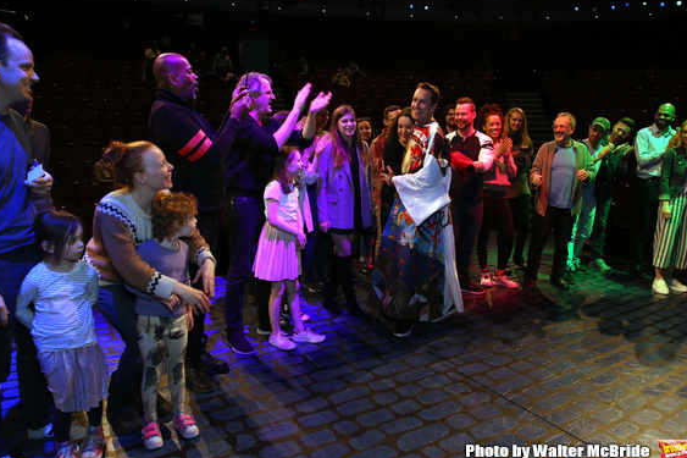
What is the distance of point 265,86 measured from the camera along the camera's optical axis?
3.08 metres

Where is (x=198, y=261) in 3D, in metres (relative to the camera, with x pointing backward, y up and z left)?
(-2.41, -0.17, 0.73)

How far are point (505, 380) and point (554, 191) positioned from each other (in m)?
2.33

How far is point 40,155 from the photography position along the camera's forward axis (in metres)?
2.56

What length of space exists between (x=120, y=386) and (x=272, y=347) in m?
1.17

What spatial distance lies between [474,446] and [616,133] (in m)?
4.12

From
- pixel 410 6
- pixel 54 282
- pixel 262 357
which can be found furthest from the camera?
pixel 410 6

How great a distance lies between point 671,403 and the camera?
2667 mm

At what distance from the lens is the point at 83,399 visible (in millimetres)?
2089

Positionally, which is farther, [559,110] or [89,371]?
[559,110]

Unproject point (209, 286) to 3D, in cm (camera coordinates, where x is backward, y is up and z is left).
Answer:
(-232, -28, 65)

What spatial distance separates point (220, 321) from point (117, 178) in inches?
73.0

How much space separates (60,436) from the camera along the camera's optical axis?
2111mm

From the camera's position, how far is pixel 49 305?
6.72ft

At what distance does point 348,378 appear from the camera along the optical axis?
294cm

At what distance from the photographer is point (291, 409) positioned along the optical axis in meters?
2.59

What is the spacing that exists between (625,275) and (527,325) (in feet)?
6.93

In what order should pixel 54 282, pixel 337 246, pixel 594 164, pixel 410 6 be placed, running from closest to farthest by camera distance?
pixel 54 282 → pixel 337 246 → pixel 594 164 → pixel 410 6

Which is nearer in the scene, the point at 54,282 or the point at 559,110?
the point at 54,282

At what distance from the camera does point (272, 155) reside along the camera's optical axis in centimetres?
316

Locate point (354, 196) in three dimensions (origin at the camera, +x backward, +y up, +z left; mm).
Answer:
(-3759, 262, -88)

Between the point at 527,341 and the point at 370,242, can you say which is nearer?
the point at 527,341

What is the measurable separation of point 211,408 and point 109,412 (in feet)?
1.65
